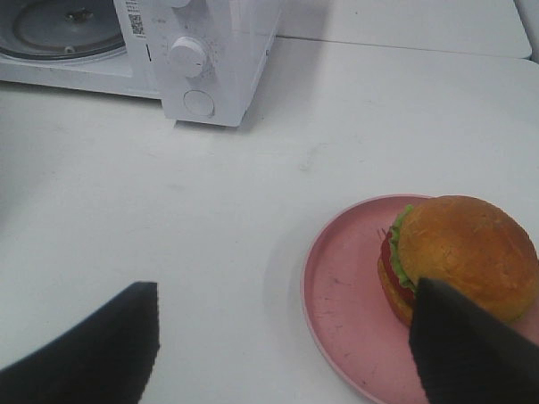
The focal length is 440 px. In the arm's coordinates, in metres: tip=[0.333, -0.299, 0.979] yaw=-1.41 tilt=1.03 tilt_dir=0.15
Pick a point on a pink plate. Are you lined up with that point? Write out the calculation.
Pink plate: at (349, 294)
Going straight down, the gripper lands: below the picture
Error right in the picture ≈ 0.066 m
Error up in the picture ≈ 0.124 m
Picture right, in the arm's axes = (cos(yaw), sin(yaw)) = (cos(-1.41), sin(-1.41)) = (0.160, -0.987)
Picture up, in the arm's axes = (-sin(yaw), cos(yaw)) = (0.987, 0.160)
Move = error right × picture right + error up × picture up = 0.066 × (0.160, -0.987) + 0.124 × (0.987, 0.160) = (0.133, -0.045) m
New position = tip + move = (0.333, -0.299) + (0.133, -0.045) = (0.466, -0.344) m
Distance to move = √(0.133² + (-0.045)²) = 0.140 m
Lined up (within 0.02 m)? 0.140 ≥ 0.02, so no
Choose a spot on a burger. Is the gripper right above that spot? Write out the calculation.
Burger: at (460, 259)
Going straight down, the gripper lands: below the picture
Error right in the picture ≈ 0.129 m
Error up in the picture ≈ 0.107 m
Picture right, in the arm's axes = (cos(yaw), sin(yaw)) = (cos(-1.41), sin(-1.41)) = (0.160, -0.987)
Picture up, in the arm's axes = (-sin(yaw), cos(yaw)) = (0.987, 0.160)
Move = error right × picture right + error up × picture up = 0.129 × (0.160, -0.987) + 0.107 × (0.987, 0.160) = (0.126, -0.110) m
New position = tip + move = (0.333, -0.299) + (0.126, -0.110) = (0.459, -0.409) m
Distance to move = √(0.126² + (-0.110)²) = 0.167 m
Lined up (within 0.02 m)? 0.167 ≥ 0.02, so no
